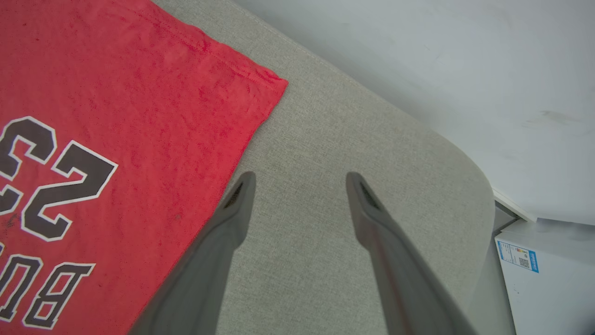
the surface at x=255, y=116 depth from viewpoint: 235 millimetres
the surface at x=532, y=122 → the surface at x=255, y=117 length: 456 millimetres
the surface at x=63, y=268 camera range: 181 millimetres
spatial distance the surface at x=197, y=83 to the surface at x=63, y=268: 198 millimetres
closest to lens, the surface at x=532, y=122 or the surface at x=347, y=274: the surface at x=347, y=274
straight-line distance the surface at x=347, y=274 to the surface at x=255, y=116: 196 millimetres
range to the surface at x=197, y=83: 223 millimetres
